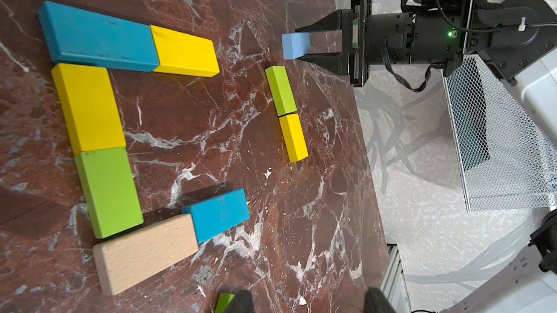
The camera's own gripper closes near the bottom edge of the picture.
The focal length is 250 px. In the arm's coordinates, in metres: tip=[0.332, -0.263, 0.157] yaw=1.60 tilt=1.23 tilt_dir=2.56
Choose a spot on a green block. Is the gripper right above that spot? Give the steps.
Green block: pixel (103, 166)
Where the gripper would land: (122, 291)
Error right in the image ≈ -0.035 m
Error up in the image ≈ 0.067 m
Image right, in the arm's axes = (cos(yaw), sin(yaw)) = (cos(1.60), sin(1.60)) = (-0.029, 1.000)
Image up, in the arm's axes = (-sin(yaw), cos(yaw)) = (-1.000, -0.029)
Move = error right × image right + error up × image up = -0.035 × (-0.029, 1.000) + 0.067 × (-1.000, -0.029) = (-0.066, -0.037) m
New position = tip + move = (0.332, -0.263) + (-0.066, -0.037) = (0.266, -0.300) m
Length of the move = √((-0.066)² + (-0.037)²) = 0.076 m
Lined up (within 0.02 m)? 0.076 ≥ 0.02, so no
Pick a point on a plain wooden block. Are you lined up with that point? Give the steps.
Plain wooden block: pixel (131, 257)
Where the gripper would land: (122, 291)
Error right in the image ≈ -0.006 m, ignoring height (the point only appears right of the landing spot because of the viewpoint)
Error up in the image ≈ 0.019 m
Image right, in the arm's axes = (cos(yaw), sin(yaw)) = (cos(1.60), sin(1.60)) = (-0.029, 1.000)
Image up, in the arm's axes = (-sin(yaw), cos(yaw)) = (-1.000, -0.029)
Move = error right × image right + error up × image up = -0.006 × (-0.029, 1.000) + 0.019 × (-1.000, -0.029) = (-0.019, -0.007) m
New position = tip + move = (0.332, -0.263) + (-0.019, -0.007) = (0.313, -0.270) m
Length of the move = √((-0.019)² + (-0.007)²) = 0.02025 m
Lined up (within 0.02 m)? 0.02025 ≥ 0.02, so no
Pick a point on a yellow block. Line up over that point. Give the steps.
Yellow block: pixel (186, 52)
Where the gripper would land: (122, 291)
Error right in the image ≈ -0.006 m, ignoring height (the point only appears right of the landing spot because of the viewpoint)
Error up in the image ≈ 0.175 m
Image right, in the arm's axes = (cos(yaw), sin(yaw)) = (cos(1.60), sin(1.60)) = (-0.029, 1.000)
Image up, in the arm's axes = (-sin(yaw), cos(yaw)) = (-1.000, -0.029)
Move = error right × image right + error up × image up = -0.006 × (-0.029, 1.000) + 0.175 × (-1.000, -0.029) = (-0.175, -0.011) m
New position = tip + move = (0.332, -0.263) + (-0.175, -0.011) = (0.157, -0.274) m
Length of the move = √((-0.175)² + (-0.011)²) = 0.175 m
Already lined up (within 0.02 m)? 0.175 ≥ 0.02, so no
